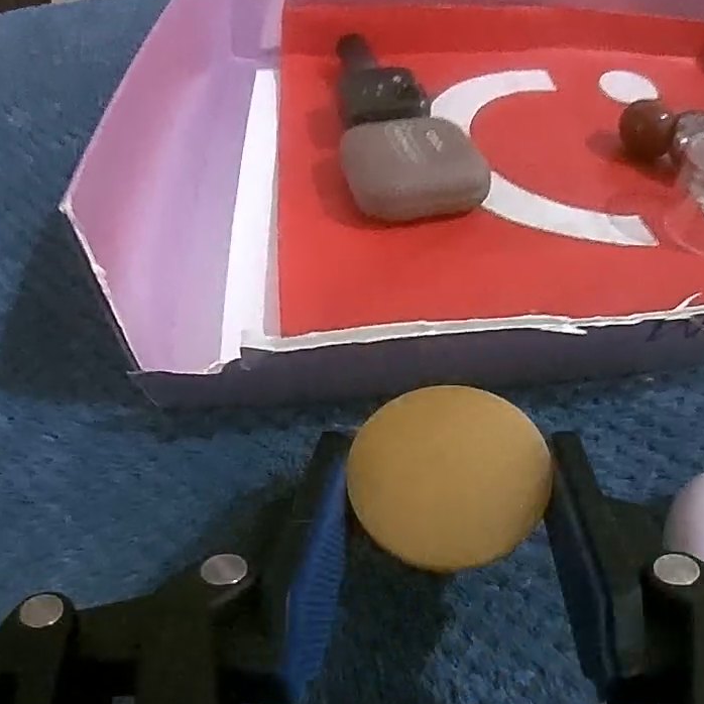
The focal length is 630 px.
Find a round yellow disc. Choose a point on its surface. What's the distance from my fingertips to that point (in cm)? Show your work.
Where the fingertips would meet: pixel (443, 457), depth ≈ 13.1 cm
Round yellow disc: pixel (449, 478), depth ≈ 10.8 cm
Ahead = object depth - fingertip depth = 10.8 - 13.1 = -2.3 cm
Right of the fingertips ≈ 0.1 cm
Down from the fingertips ≈ -0.2 cm
Distance = √(ahead² + right² + down²) = √((-2.3)² + 0.1² + (-0.2)²) = 2.3 cm
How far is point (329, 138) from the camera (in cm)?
25.0
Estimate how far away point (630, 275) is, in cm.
20.9
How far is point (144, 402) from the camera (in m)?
0.154
